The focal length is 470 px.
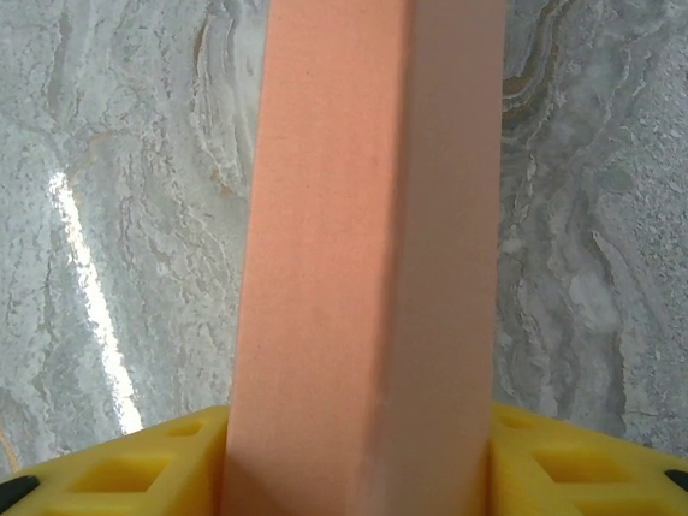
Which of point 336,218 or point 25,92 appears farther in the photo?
point 25,92

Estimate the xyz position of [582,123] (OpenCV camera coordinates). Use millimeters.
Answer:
(98, -55, 190)

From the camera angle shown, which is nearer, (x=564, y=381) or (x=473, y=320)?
(x=473, y=320)

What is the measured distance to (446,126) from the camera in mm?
68

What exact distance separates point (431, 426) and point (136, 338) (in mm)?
143

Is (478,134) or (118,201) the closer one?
(478,134)

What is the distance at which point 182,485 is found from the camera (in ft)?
0.208

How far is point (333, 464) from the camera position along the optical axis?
0.202 feet

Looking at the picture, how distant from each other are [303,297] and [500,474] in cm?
3.9

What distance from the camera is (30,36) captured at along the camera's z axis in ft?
0.626

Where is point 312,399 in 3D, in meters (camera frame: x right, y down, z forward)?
(-0.004, 0.019, 0.063)

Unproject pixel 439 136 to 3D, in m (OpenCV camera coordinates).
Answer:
(0.014, -0.018, 0.067)

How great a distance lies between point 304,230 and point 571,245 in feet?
0.492

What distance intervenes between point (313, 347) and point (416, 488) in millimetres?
23

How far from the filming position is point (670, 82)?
0.632 feet

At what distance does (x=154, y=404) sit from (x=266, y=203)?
13.4 centimetres

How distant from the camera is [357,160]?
0.065m

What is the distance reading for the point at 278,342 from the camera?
6.5cm

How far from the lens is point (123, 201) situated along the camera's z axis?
18.2 centimetres

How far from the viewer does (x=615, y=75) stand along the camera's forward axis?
0.193 meters

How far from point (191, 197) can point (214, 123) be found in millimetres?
32
